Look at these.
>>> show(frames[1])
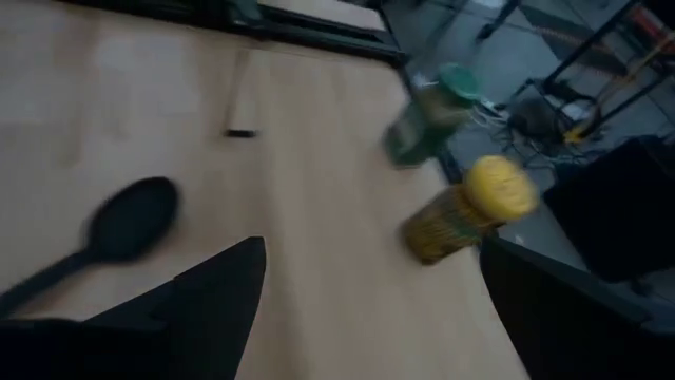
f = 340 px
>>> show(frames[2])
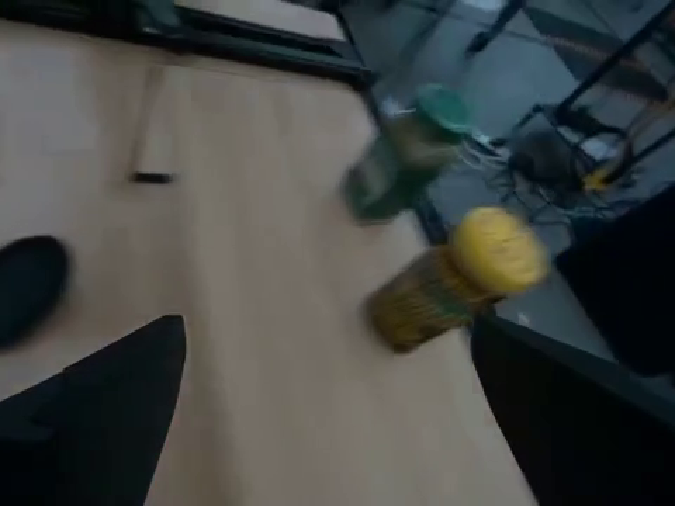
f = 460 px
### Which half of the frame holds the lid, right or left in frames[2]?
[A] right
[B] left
A

